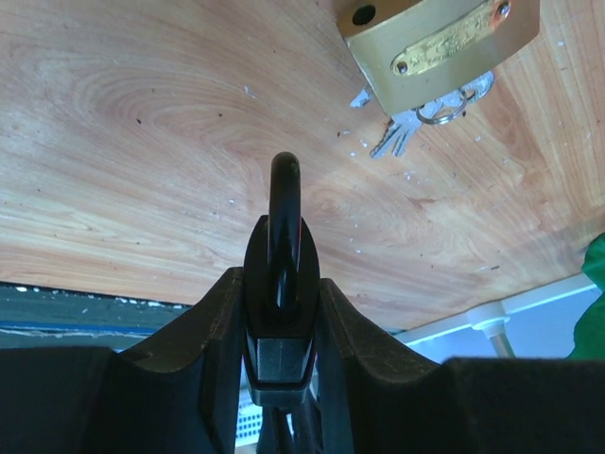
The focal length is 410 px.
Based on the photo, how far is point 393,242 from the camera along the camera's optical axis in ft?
1.03

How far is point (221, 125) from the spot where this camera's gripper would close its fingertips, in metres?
0.07

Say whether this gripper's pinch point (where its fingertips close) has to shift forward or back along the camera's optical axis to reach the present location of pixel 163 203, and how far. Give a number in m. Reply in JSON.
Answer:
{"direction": "forward", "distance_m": 0.053}

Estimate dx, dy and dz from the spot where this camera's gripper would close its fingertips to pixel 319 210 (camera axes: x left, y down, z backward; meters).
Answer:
(-0.018, -0.030, -0.094)

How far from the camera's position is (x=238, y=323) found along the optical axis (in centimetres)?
10.6

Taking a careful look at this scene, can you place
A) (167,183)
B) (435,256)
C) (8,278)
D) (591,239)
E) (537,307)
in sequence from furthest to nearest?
1. (537,307)
2. (591,239)
3. (435,256)
4. (8,278)
5. (167,183)

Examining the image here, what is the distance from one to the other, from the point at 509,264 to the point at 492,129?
284 mm

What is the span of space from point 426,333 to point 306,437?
0.53 m

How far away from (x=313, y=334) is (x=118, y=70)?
105 millimetres

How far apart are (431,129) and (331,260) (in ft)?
0.48

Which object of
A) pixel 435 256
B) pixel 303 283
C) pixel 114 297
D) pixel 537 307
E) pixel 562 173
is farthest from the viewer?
pixel 537 307

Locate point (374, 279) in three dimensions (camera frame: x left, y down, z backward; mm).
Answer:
(-68, 50, -389)

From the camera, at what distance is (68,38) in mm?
116

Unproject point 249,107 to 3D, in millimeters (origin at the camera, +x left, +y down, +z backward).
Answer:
(21, -46, -157)

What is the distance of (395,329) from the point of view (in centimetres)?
64.6

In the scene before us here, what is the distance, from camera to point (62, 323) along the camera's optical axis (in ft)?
1.03

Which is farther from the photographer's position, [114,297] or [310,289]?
[114,297]

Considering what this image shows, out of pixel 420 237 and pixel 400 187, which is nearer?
pixel 400 187

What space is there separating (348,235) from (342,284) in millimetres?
104

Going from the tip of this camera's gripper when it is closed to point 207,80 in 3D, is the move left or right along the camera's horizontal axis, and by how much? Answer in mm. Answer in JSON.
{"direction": "left", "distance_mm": 25}

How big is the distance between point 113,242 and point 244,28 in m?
0.15

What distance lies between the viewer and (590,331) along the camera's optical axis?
386mm

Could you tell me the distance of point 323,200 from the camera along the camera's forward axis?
0.23m

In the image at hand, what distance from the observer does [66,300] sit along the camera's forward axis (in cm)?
27.9

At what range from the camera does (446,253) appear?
369mm

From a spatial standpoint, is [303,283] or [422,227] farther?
[422,227]

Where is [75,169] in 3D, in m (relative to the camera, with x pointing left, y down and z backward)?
(0.095, -0.024, -0.165)
